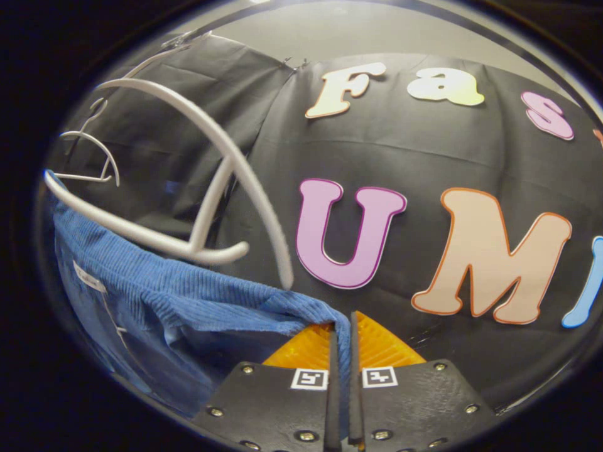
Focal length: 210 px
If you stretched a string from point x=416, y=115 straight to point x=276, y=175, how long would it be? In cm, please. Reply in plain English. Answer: A string stretched from point x=416, y=115 to point x=276, y=175 would measure 50 centimetres.
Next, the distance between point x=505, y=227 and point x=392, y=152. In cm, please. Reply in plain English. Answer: The vector from point x=505, y=227 to point x=392, y=152 has a length of 33 centimetres.
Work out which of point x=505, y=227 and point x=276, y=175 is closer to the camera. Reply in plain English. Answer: Between point x=276, y=175 and point x=505, y=227, the nearer to the camera turns out to be point x=505, y=227.
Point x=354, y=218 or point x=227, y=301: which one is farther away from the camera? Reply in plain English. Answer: In terms of distance to the camera, between point x=354, y=218 and point x=227, y=301 the larger belongs to point x=354, y=218.
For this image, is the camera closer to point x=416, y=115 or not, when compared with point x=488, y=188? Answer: No.
